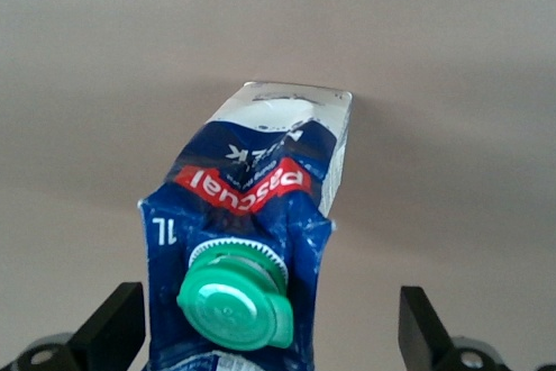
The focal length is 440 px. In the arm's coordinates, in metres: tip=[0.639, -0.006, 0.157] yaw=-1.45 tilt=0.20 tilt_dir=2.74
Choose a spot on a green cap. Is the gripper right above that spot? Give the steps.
Green cap: pixel (230, 298)
Going straight down, the gripper lands at: (276, 296)
Offset right in the picture ~ -0.006 m
Offset up in the picture ~ 0.028 m
Picture right, in the arm's axes = (cos(yaw), sin(yaw)) = (cos(-1.45), sin(-1.45)) = (0.121, -0.993)
Picture up, in the arm's axes = (-sin(yaw), cos(yaw)) = (0.993, 0.121)
Move = offset right * picture right + offset up * picture up = -0.006 * (0.121, -0.993) + 0.028 * (0.993, 0.121) = (0.027, 0.009) m
Target = tip + move = (0.639, -0.006) + (0.027, 0.009) = (0.666, 0.003) m
Length of the move = sqrt(0.027**2 + 0.009**2) = 0.028 m
Lined up (within 0.02 m)? 0.028 >= 0.02, so no
